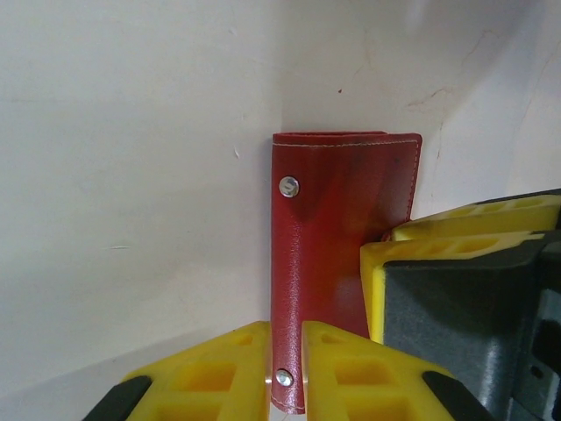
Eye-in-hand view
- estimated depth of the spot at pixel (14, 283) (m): 0.080
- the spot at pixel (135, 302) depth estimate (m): 0.099
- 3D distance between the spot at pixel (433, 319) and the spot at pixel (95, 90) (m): 0.104
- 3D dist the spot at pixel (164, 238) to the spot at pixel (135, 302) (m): 0.020
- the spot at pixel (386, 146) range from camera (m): 0.131
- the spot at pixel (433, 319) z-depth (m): 0.093
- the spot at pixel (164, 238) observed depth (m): 0.101
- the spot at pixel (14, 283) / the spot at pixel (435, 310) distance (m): 0.105
